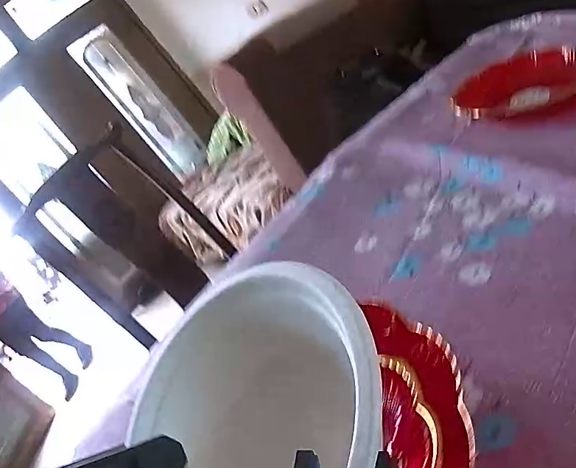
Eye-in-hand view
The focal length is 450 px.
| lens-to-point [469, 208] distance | 31.8 cm |
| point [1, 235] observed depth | 275.6 cm |
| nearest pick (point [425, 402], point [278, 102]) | Point [425, 402] |
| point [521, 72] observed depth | 43.4 cm |
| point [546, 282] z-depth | 22.1 cm |
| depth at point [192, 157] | 341.4 cm |
